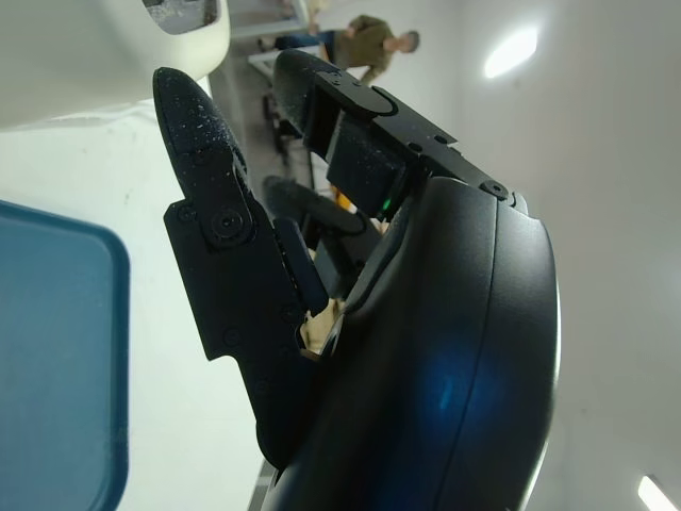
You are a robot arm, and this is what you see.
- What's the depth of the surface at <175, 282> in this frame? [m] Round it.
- 0.45 metres.
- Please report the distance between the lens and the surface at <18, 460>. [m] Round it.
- 0.24 metres.
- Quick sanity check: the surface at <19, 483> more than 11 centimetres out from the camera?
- Yes.
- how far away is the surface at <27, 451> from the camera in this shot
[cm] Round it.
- 24 centimetres.
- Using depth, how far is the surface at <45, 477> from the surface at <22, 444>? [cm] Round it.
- 4 centimetres.
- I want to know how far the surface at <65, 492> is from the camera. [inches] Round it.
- 11 inches.
